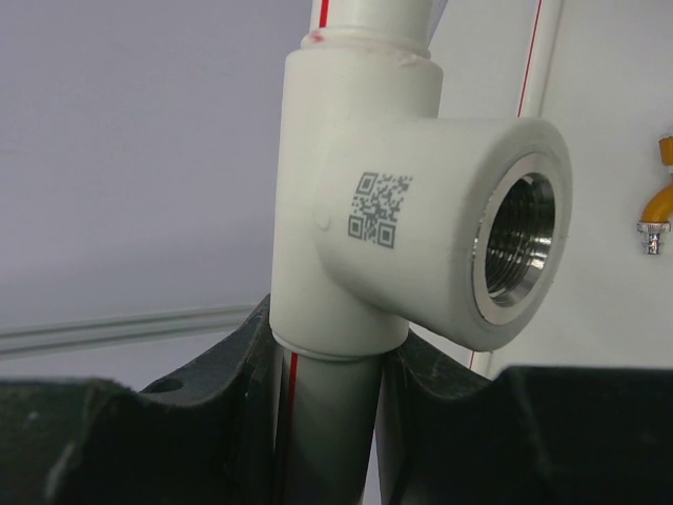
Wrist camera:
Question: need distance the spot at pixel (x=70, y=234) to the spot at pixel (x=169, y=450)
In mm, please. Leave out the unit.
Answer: 539

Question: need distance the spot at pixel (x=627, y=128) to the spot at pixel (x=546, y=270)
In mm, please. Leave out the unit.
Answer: 379

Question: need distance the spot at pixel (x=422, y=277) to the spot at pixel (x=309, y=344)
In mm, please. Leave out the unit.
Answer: 37

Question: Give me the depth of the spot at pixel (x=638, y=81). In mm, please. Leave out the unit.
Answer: 367

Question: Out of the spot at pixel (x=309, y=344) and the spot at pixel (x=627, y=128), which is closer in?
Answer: spot at pixel (x=309, y=344)

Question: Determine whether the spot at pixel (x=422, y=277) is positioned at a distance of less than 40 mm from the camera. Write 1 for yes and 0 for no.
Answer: 0

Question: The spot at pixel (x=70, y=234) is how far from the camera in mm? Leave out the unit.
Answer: 494

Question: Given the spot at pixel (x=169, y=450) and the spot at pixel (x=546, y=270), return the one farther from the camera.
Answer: spot at pixel (x=546, y=270)

